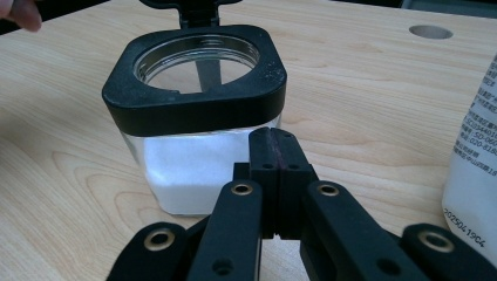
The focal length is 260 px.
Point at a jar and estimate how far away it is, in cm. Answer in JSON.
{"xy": [196, 125], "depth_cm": 10.2}
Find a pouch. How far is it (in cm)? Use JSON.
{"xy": [475, 176], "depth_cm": 10.8}
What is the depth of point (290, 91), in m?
0.239
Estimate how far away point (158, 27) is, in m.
0.380
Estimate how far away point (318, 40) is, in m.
0.321
